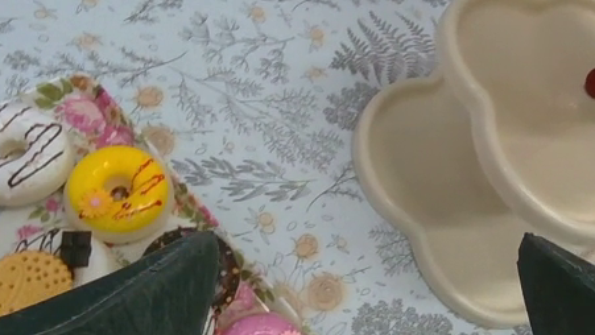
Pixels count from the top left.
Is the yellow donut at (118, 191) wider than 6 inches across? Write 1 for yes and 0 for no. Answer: 0
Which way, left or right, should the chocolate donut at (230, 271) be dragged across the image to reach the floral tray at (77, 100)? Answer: Left.
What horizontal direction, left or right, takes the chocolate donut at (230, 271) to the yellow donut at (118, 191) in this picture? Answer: Left.
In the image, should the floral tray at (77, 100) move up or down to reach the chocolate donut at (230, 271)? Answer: Down.
